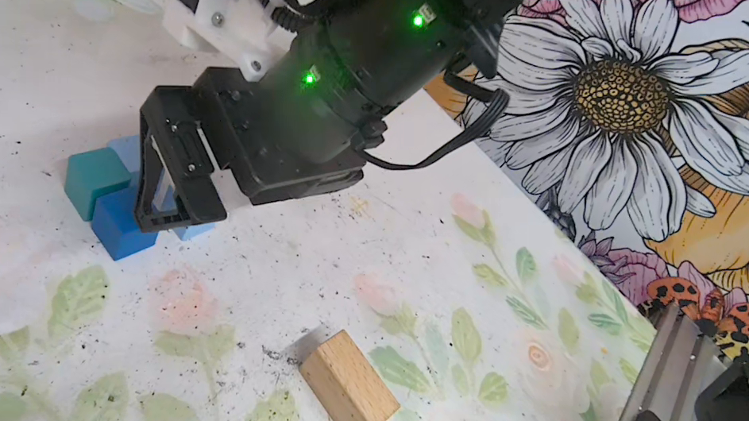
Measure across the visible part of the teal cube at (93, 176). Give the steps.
True size: about 4.1 cm
Opposite edges: (69, 198), (118, 154)
Size in pixels = sqrt((118 - 69)^2 + (198 - 154)^2) = 66 px
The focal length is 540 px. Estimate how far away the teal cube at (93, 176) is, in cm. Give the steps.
Depth = focal length * true size / size in pixels = 540 * 4.1 / 66 = 33.5 cm
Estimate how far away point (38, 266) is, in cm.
32.6
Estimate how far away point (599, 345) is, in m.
0.534
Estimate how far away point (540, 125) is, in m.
0.700
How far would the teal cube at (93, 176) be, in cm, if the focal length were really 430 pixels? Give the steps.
Depth = focal length * true size / size in pixels = 430 * 4.1 / 66 = 26.7 cm
